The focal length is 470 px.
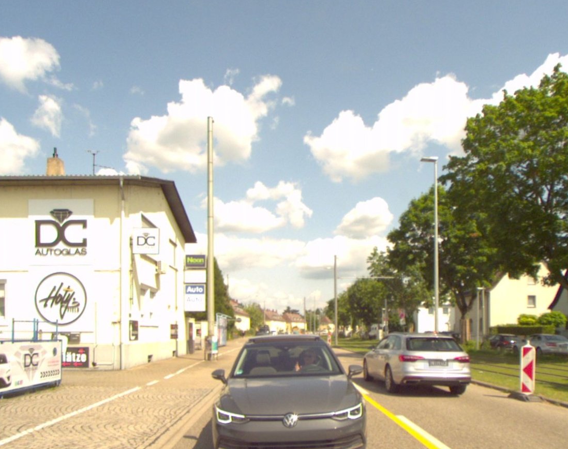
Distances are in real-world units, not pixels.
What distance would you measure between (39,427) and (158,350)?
14.0 meters

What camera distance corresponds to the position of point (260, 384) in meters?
6.80

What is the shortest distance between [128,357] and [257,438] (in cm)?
1420

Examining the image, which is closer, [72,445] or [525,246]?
[72,445]

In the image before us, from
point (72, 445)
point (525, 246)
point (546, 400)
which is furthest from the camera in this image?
point (525, 246)

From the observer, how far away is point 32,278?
17748mm

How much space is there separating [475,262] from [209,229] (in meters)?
21.8

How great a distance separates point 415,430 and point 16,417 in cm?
725

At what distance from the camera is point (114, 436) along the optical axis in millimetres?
6838

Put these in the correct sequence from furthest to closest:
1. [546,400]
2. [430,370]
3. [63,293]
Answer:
[63,293]
[546,400]
[430,370]

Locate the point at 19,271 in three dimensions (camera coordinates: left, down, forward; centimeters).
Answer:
(1005, 184, 1786)

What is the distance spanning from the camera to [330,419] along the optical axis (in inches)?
182

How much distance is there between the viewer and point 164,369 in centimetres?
1818

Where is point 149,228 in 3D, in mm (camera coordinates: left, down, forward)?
(6019, 291, 21536)

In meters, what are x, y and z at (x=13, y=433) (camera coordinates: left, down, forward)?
(4.35, 3.29, 6.93)

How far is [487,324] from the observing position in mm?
59830

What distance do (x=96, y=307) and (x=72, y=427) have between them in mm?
10764

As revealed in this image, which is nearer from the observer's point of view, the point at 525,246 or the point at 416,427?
the point at 416,427

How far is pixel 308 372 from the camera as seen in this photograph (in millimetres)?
6666

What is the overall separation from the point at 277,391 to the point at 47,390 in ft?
30.1

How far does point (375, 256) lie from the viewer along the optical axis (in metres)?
57.3

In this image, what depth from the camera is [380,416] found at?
854 cm

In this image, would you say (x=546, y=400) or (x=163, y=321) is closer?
(x=546, y=400)
